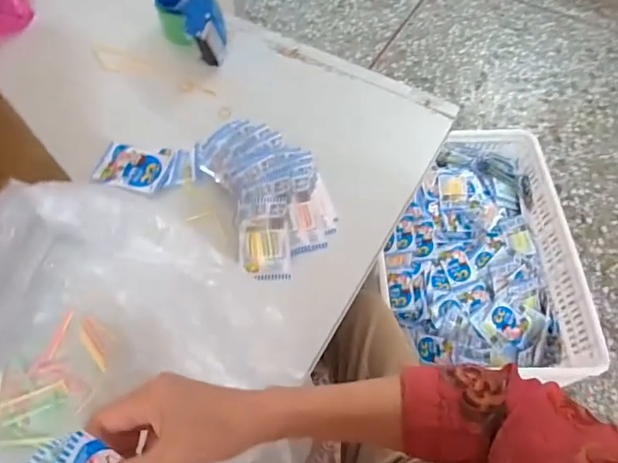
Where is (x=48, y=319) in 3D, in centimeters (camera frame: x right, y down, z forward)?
(-30.2, 10.2, 54.2)

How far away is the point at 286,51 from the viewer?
782 mm

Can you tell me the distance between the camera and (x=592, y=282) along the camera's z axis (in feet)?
4.29

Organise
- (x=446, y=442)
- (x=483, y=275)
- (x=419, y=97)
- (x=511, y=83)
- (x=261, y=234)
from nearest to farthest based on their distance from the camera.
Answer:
(x=446, y=442) → (x=261, y=234) → (x=419, y=97) → (x=483, y=275) → (x=511, y=83)

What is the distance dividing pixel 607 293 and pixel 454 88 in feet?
2.75

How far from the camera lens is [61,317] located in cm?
54.4

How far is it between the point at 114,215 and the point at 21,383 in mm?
217

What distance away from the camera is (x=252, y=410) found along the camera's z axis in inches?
12.92

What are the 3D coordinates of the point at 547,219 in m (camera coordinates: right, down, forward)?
(0.555, -0.028, 1.089)

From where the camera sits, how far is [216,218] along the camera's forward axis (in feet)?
2.06

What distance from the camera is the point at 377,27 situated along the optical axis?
1.81 meters

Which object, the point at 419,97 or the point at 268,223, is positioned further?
the point at 419,97

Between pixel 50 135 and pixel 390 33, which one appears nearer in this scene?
pixel 50 135

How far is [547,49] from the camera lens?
1.79m

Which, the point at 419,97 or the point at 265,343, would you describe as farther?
the point at 419,97

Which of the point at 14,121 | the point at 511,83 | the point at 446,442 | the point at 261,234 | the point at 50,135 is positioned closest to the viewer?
the point at 446,442

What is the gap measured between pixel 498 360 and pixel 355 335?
0.47 m

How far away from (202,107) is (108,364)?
1.342 ft

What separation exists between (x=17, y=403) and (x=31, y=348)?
61 millimetres

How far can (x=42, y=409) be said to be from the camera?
500mm

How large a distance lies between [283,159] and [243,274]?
0.603 ft

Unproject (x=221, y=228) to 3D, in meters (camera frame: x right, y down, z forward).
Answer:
(-0.116, -0.004, 0.617)

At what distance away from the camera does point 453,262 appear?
3.485 feet
